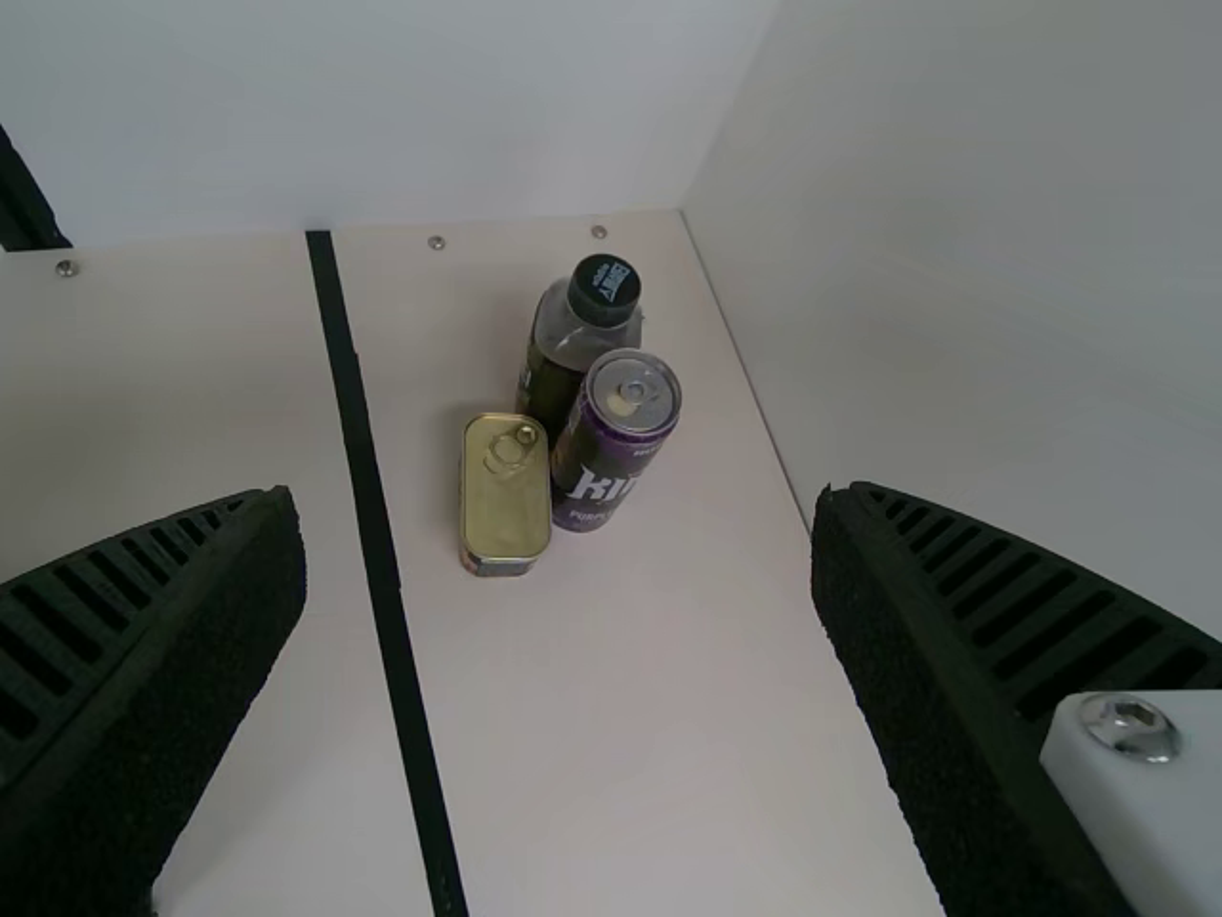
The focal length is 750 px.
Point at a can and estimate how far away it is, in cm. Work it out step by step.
Location: (625, 411)
Edge pixels: (567, 424), (649, 460)
Size in the image = sqrt((649 - 567)**2 + (460 - 424)**2) = 90 px
Physical size ~ 5.1 cm
Depth = focal length * physical size / size in the image = 750 * 5.1 / 90 = 42.5 cm
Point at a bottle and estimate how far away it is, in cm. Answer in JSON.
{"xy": [587, 316], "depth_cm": 42.4}
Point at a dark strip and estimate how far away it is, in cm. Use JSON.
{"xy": [346, 363], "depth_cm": 54.0}
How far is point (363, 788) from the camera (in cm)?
42.9
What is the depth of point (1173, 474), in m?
0.328
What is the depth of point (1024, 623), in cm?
7.9
